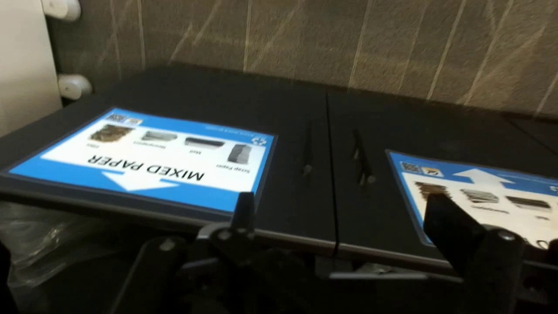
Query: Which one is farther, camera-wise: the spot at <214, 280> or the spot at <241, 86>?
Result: The spot at <241, 86>
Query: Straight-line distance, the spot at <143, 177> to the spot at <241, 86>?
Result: 44.3 cm
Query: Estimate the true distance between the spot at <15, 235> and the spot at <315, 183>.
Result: 38.8 cm
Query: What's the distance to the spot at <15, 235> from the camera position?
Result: 40.3 cm
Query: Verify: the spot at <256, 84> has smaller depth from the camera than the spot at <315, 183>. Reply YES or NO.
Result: NO
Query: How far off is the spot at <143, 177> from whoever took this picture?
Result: 38.7 cm
